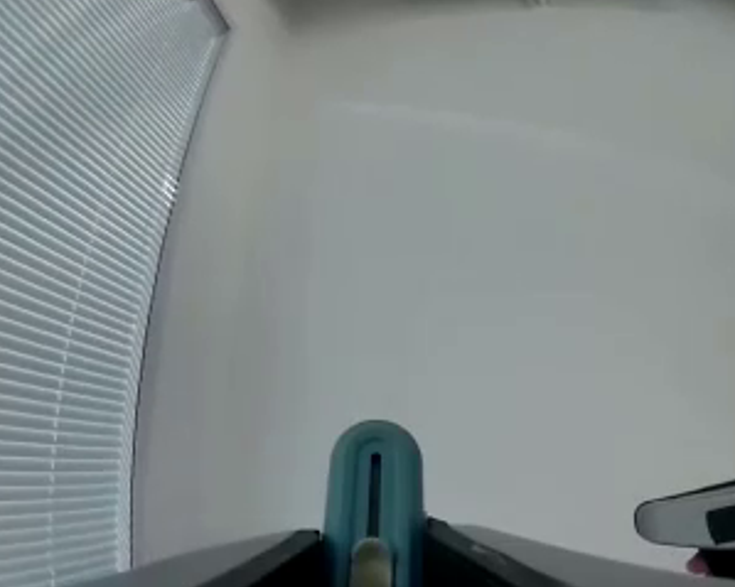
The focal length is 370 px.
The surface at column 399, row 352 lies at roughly 0.836 m from the camera.
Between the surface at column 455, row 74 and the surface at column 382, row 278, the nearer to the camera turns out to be the surface at column 382, row 278.
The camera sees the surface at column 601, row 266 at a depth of 0.810 m.
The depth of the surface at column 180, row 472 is 0.679 m.
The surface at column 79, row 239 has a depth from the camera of 0.570 m.
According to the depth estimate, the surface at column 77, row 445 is 0.497 m from the camera.
